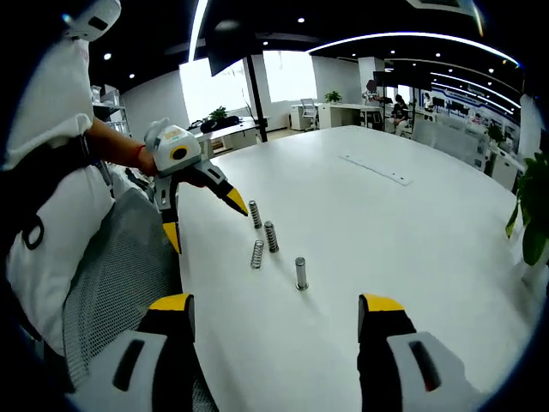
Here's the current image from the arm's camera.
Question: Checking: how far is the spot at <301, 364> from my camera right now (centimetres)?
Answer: Approximately 14.8 centimetres

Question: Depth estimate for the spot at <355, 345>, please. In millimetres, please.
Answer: Approximately 154 millimetres

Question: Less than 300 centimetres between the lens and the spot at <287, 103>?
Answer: Nope

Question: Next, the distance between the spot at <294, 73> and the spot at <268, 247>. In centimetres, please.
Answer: Approximately 562.3 centimetres

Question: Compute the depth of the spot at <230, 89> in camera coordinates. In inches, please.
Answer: Approximately 145.6 inches

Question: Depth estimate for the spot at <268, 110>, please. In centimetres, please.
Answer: Approximately 444.6 centimetres

